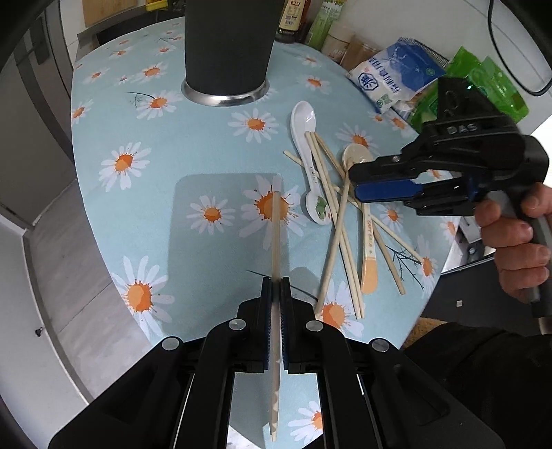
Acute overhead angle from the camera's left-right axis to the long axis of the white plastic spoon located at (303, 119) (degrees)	87
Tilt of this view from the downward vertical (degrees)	24
